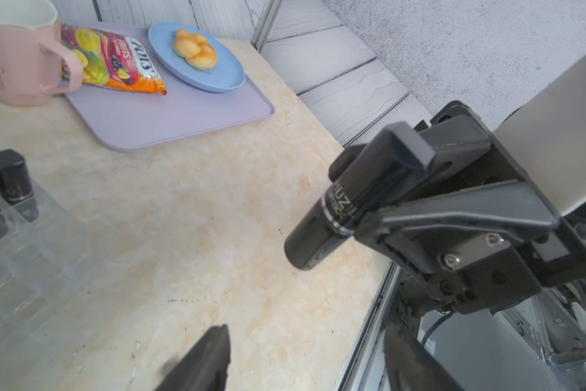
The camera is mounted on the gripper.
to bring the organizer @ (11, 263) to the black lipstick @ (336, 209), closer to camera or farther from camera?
Closer
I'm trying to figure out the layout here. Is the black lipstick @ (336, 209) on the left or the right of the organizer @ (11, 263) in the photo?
Right
